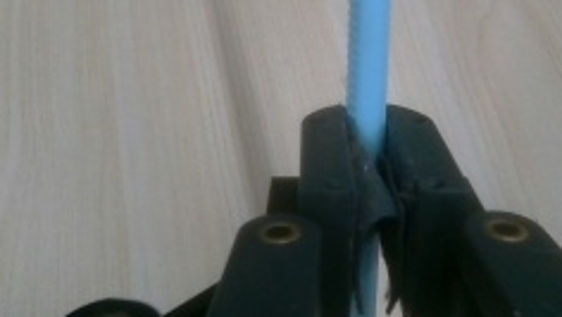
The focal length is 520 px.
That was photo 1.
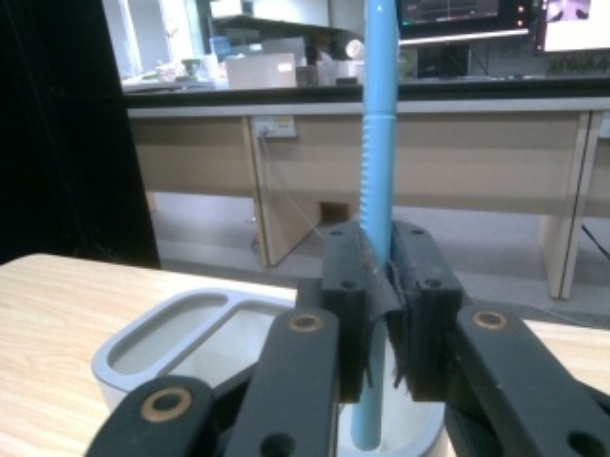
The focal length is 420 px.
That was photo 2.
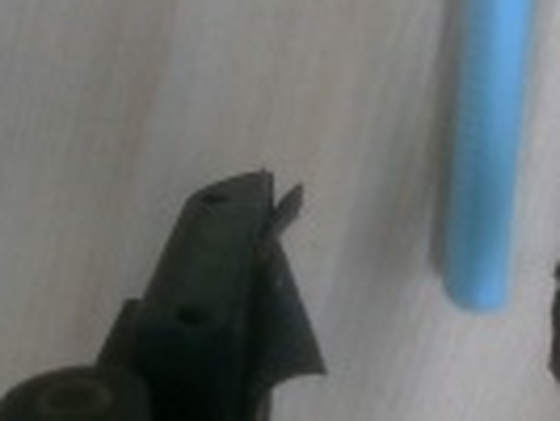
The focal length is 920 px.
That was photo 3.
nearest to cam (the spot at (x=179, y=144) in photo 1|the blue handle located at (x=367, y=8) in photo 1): The blue handle located at (x=367, y=8) in photo 1.
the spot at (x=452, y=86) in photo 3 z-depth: 0.132 metres.
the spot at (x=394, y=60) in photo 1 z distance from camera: 0.187 metres.
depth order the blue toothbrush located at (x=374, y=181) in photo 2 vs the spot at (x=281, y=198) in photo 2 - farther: The spot at (x=281, y=198) in photo 2.
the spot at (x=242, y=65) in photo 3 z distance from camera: 0.132 metres.
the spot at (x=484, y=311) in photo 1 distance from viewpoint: 0.062 metres.
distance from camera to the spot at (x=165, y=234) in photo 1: 0.167 metres.
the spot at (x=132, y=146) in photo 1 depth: 0.177 metres.
